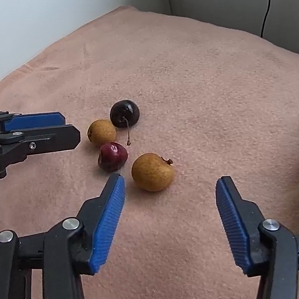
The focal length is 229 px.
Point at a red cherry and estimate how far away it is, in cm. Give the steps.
Position in the image: (112, 156)
Opposite edges: (99, 155), (127, 160)
Apparent span = √((127 − 99)² + (160 − 155)²) = 28 px
Physical span ≈ 2.3 cm
Distance = focal length × physical span / apparent span = 229 × 2.3 / 28 = 18.8 cm
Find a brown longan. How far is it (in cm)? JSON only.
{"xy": [101, 132], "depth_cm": 19.3}
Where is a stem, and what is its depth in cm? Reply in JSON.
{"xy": [128, 131], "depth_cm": 20.9}
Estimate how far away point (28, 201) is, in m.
0.171
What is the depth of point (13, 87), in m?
0.314
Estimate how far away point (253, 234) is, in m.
0.069
